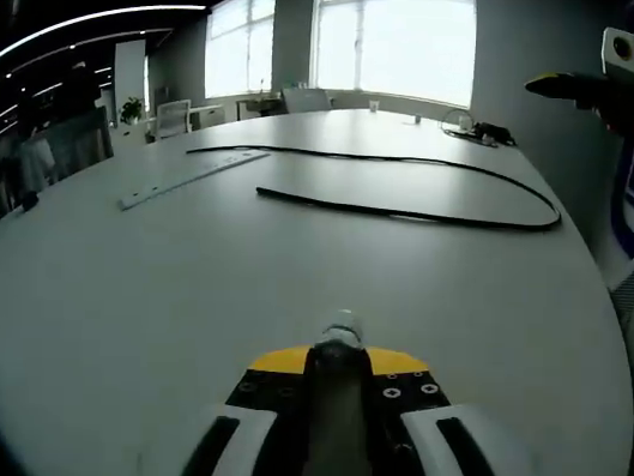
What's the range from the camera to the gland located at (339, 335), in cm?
Roughly 11.9 centimeters.

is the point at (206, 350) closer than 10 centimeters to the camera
No.

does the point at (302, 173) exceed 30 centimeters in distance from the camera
Yes.

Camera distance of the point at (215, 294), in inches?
Roughly 6.6 inches.

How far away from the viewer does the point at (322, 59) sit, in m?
Roughly 2.518 meters.

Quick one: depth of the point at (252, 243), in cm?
Roughly 22.1 centimeters.

